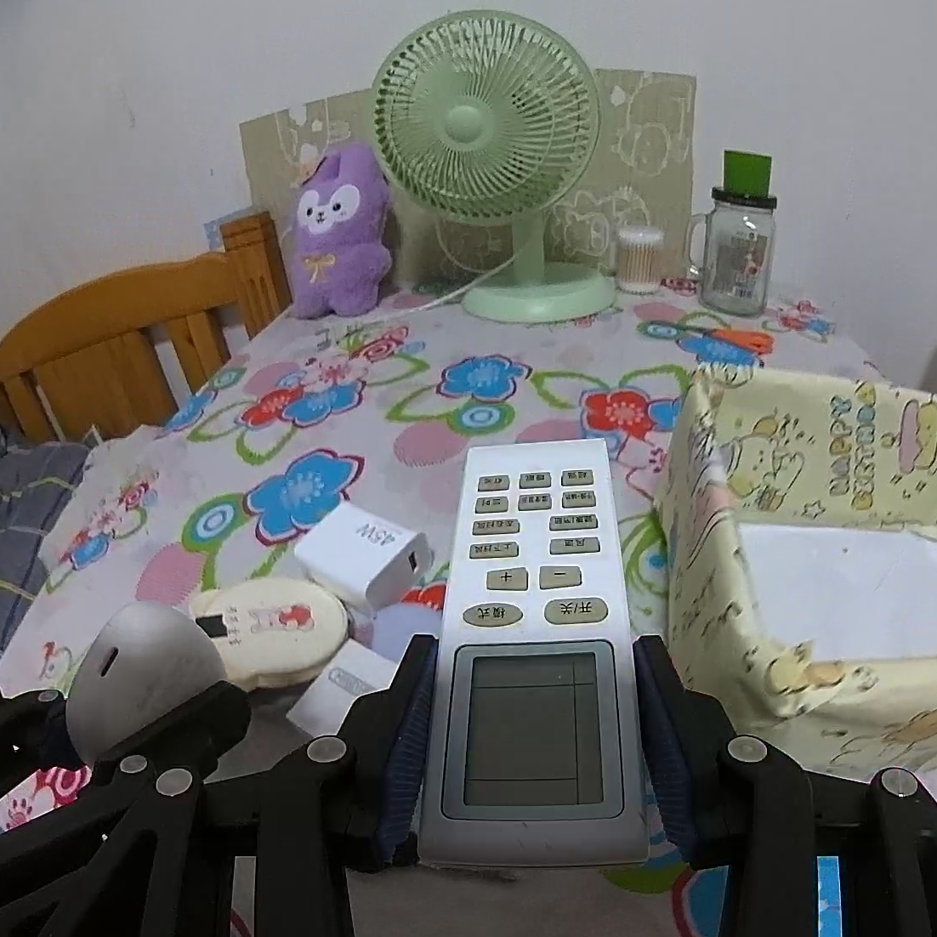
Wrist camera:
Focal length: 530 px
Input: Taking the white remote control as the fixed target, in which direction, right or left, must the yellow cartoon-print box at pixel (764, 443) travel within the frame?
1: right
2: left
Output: 2
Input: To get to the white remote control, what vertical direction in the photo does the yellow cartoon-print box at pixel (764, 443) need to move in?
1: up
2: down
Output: 2
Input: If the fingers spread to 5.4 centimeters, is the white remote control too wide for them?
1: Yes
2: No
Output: 2
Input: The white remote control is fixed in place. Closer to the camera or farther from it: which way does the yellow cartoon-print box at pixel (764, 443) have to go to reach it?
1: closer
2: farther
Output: 1
